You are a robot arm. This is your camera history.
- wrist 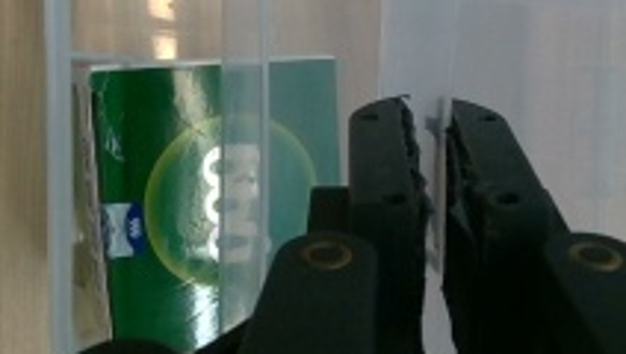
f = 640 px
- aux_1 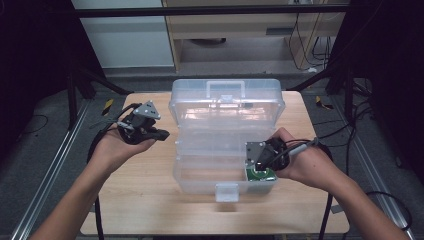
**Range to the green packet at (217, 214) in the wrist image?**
around 7.2 inches

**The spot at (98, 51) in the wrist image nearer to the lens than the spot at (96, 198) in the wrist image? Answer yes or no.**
no

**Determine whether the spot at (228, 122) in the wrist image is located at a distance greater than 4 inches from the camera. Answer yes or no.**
yes

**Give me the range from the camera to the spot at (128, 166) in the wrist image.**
around 6.8 inches

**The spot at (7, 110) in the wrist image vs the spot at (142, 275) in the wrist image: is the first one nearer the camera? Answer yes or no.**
no

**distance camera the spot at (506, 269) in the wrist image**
around 3.1 inches

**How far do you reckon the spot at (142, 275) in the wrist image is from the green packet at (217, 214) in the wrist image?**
around 1.0 inches

